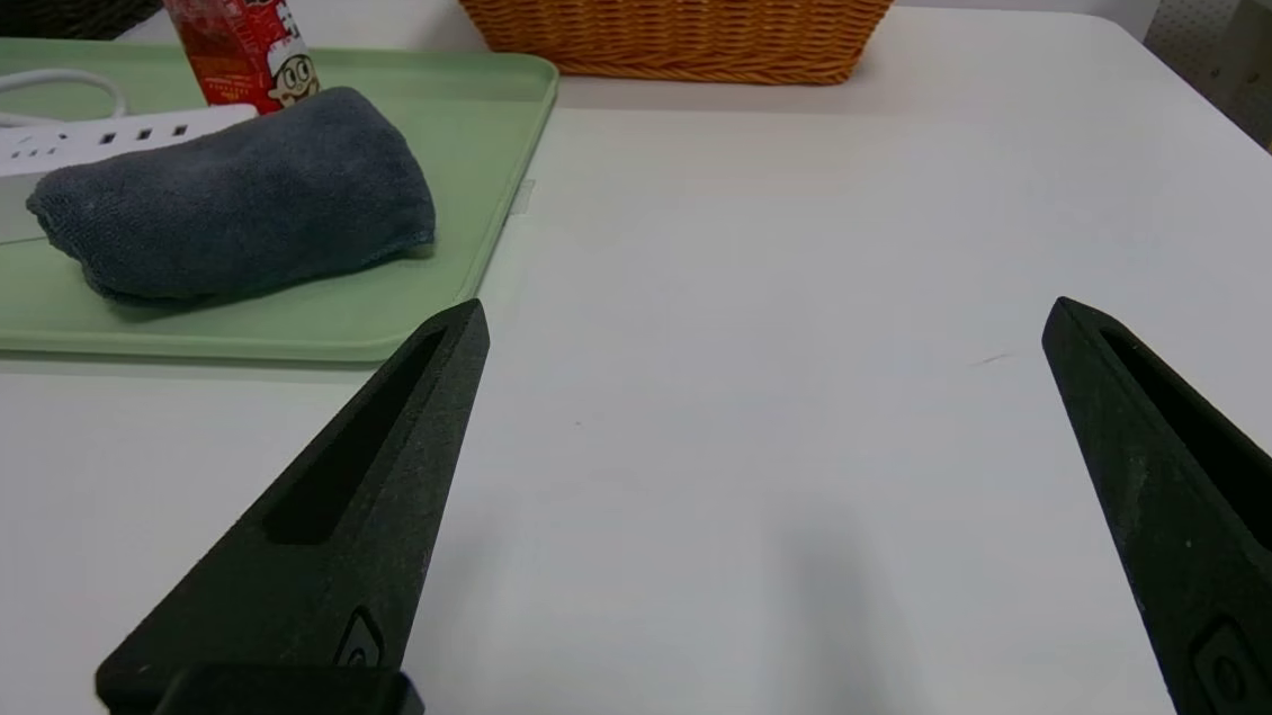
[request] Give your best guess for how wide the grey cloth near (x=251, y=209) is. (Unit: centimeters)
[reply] 5.9 cm
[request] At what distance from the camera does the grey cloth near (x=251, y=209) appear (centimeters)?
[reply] 25.8 cm
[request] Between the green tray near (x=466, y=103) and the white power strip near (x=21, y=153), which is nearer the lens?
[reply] the white power strip
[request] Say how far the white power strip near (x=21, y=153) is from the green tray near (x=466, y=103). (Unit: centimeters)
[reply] 19.3 cm
